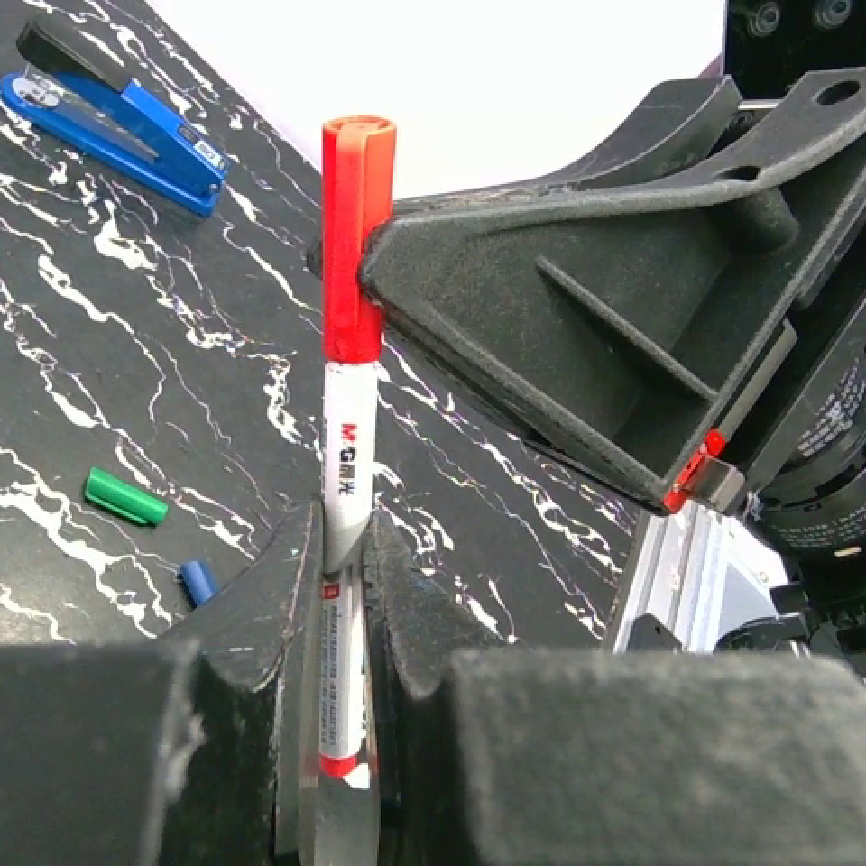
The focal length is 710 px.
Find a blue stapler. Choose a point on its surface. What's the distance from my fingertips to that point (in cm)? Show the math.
Where the fingertips would meet: pixel (343, 527), depth: about 14.9 cm
Blue stapler: pixel (130, 130), depth: about 45.9 cm
Forward = object depth - fingertip depth = 45.9 - 14.9 = 31.0 cm
Right of the fingertips: about -14.2 cm
Down from the fingertips: about -21.9 cm
Total distance = sqrt(forward^2 + right^2 + down^2) = sqrt(31.0^2 + (-14.2)^2 + (-21.9)^2) = 40.5 cm
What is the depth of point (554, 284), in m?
0.134
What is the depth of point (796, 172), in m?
0.138
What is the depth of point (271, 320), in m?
0.481
